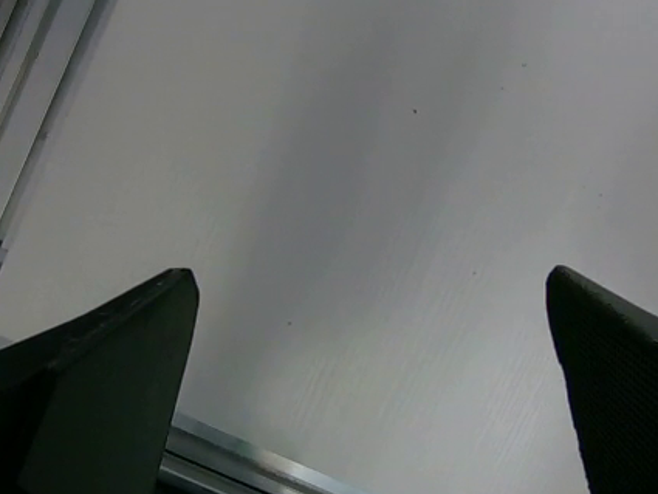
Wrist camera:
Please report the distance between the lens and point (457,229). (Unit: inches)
16.7 in.
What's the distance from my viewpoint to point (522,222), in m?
0.422 m.
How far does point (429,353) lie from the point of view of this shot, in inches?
17.1 in.
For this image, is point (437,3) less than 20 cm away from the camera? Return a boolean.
False
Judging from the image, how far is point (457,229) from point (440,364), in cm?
9.7 cm.
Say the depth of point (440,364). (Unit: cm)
43.4 cm.
